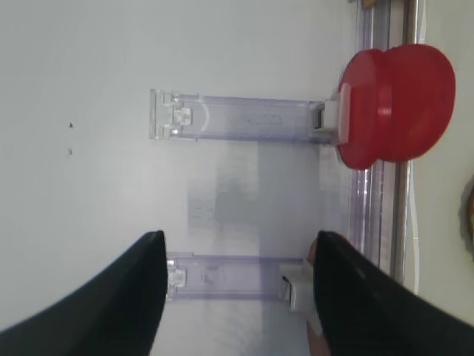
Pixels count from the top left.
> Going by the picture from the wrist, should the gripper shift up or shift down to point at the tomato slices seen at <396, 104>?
That's a move up.
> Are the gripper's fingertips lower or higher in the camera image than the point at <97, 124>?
The gripper's fingertips are lower in the camera image.
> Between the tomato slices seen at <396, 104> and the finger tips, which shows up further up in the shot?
The tomato slices seen at <396, 104> is further up in the shot.
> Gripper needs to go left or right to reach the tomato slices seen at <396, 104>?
Going by the photo, right.
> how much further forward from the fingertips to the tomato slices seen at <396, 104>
13.6 cm in the pointing direction.
